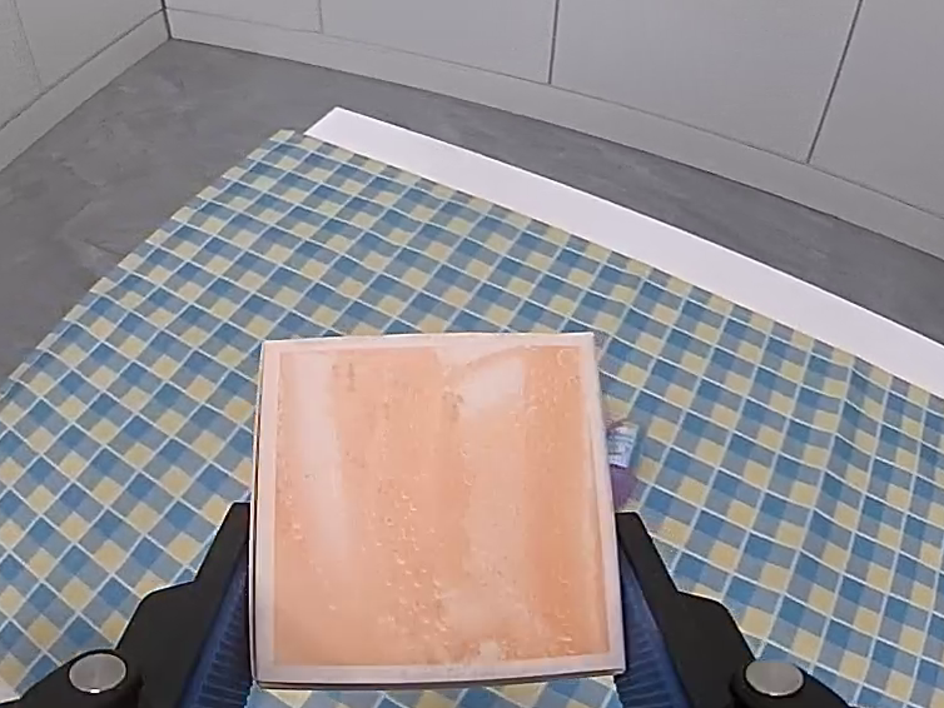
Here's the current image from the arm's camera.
(1) Width of the flat orange box please.
[A] 76 millimeters [B] 180 millimeters [C] 49 millimeters [D] 117 millimeters
Solution: C
(2) Camera-to-flat orange box range?
[A] 25 millimeters [B] 12 millimeters [C] 101 millimeters [D] 50 millimeters
Solution: C
(3) Looking at this photo, what's the depth of the cloth?
[A] 378 millimeters [B] 600 millimeters [C] 952 millimeters [D] 238 millimeters
Solution: A
